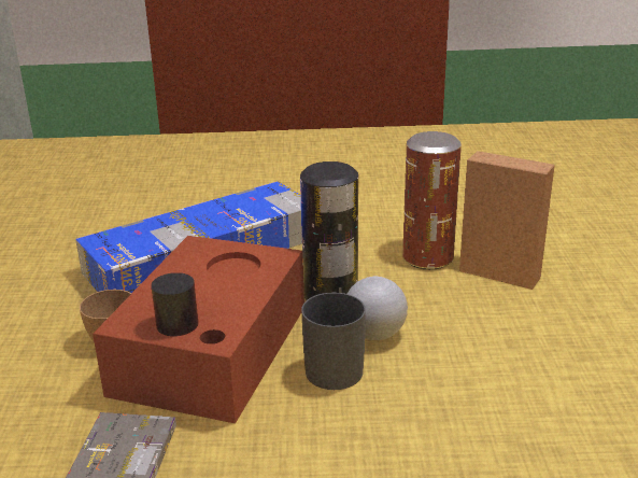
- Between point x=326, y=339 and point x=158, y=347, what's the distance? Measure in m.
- 0.13 meters.
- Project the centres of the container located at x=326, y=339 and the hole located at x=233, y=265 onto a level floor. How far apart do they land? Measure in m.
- 0.12 meters.
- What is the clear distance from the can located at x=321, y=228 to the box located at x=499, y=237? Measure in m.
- 0.11 meters.
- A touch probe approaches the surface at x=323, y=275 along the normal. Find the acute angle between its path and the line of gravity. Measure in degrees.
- 90°.
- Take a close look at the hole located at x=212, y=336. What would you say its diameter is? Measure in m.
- 0.02 meters.
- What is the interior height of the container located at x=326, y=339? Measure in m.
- 0.06 meters.
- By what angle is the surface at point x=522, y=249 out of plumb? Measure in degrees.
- 0°.
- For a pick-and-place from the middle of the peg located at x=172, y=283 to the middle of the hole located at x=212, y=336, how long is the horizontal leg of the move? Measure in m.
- 0.04 meters.
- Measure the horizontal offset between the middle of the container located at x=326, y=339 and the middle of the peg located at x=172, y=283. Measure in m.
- 0.13 meters.
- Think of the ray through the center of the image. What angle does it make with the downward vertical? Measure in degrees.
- 63°.
